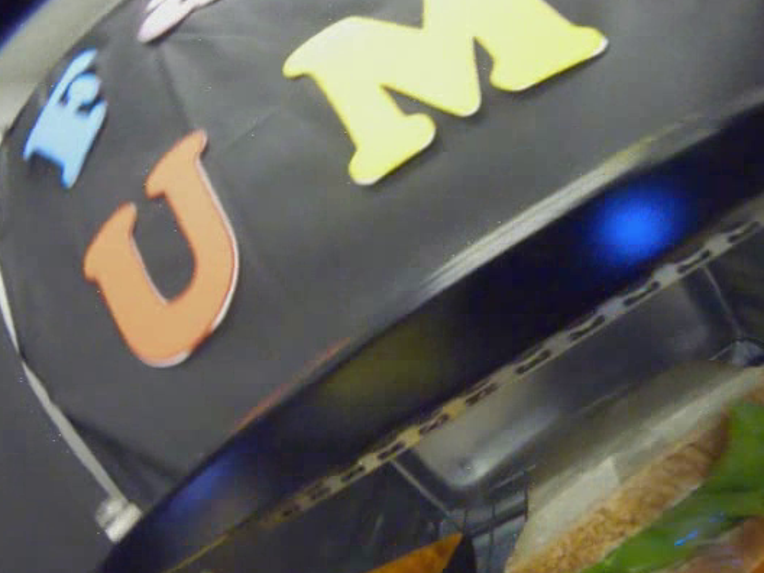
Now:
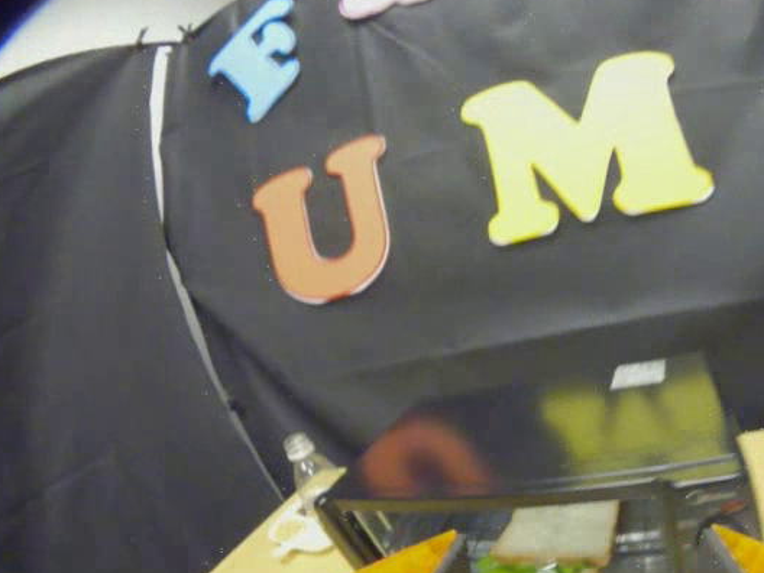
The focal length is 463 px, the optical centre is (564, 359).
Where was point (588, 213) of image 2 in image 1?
[468, 106]
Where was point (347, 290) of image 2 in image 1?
[208, 325]
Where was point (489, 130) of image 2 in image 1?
[320, 73]
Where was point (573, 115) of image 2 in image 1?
[414, 24]
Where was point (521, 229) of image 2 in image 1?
[391, 156]
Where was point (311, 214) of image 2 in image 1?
[145, 254]
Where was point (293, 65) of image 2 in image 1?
[99, 109]
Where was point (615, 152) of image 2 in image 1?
[477, 41]
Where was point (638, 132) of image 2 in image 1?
[496, 16]
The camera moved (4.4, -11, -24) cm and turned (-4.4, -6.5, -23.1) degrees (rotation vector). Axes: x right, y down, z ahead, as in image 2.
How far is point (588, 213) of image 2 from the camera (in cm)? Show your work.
Match in image 1: (468, 106)
Lens distortion: too large to triangulate
Estimated depth ≈ 67.1 cm
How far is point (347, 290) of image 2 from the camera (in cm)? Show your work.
Match in image 1: (208, 325)
Lens distortion: too large to triangulate
Estimated depth ≈ 72.7 cm
